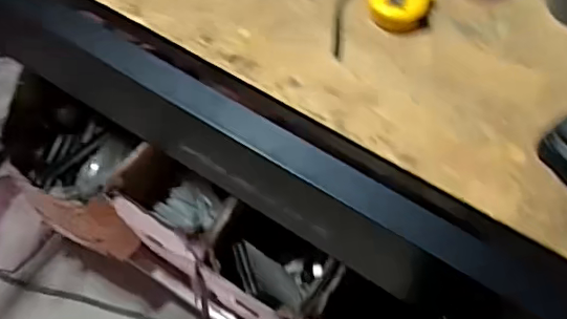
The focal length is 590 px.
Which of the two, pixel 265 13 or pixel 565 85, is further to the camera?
pixel 265 13

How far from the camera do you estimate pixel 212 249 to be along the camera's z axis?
1.000 m

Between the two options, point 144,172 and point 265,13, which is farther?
point 144,172

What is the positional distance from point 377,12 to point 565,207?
294mm

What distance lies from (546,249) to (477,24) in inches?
10.92

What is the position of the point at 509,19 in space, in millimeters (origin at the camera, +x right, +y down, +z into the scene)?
(271, -167, 683)

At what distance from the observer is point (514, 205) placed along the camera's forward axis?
1.895 feet

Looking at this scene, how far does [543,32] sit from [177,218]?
2.580ft

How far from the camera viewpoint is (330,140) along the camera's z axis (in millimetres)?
639

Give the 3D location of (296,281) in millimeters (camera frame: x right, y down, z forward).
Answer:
(28, 241, 1194)

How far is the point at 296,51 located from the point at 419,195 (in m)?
0.218

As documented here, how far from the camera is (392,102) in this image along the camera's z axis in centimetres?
64.0

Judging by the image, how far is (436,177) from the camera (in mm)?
598

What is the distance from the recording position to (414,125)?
2.050 ft

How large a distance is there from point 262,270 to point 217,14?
0.514 meters

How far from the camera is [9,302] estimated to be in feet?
4.994

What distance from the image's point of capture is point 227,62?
681mm

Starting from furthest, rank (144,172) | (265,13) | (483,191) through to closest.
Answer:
(144,172)
(265,13)
(483,191)

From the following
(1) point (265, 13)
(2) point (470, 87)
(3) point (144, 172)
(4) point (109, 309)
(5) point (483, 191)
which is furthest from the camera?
(4) point (109, 309)

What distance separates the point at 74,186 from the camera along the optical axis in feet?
4.162

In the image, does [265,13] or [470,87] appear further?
[265,13]

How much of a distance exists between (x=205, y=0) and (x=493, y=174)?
15.44 inches

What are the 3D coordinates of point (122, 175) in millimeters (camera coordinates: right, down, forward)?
(-287, 27, 1086)
